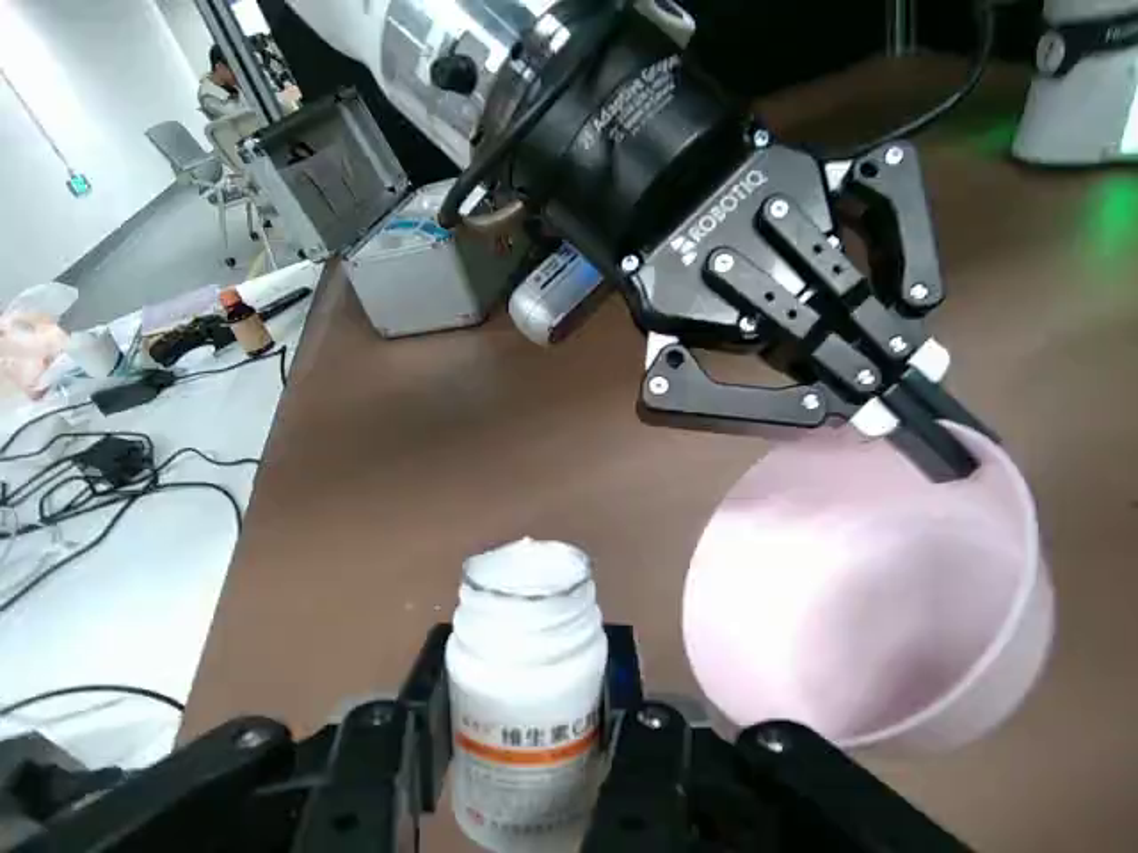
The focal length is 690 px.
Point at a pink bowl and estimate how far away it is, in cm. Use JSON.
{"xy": [872, 603], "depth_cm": 25.4}
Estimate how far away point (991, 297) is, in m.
0.618
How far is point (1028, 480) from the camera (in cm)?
45.0
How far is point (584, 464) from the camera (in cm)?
59.4
